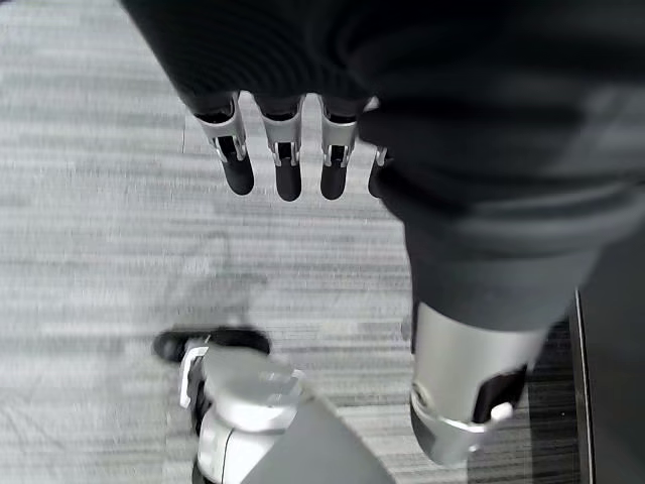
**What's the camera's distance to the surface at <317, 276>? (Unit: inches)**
Looks like 23.7in.

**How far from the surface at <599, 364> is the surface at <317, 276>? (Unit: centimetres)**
They're about 42.8cm apart.

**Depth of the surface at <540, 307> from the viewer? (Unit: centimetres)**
Around 7.7cm.

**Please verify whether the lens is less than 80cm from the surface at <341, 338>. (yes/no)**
yes

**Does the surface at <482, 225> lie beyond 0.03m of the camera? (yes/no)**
yes

